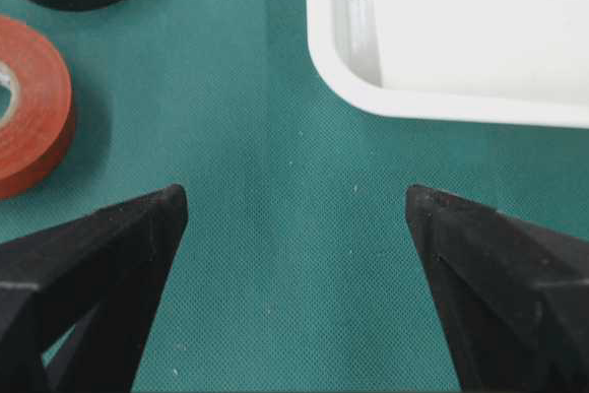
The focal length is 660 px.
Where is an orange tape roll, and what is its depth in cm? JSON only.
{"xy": [21, 146], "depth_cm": 24.2}
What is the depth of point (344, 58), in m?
0.282
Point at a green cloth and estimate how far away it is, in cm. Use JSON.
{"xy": [297, 292], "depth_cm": 25.9}
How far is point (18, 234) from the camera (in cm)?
24.8
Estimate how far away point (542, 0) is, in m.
0.335
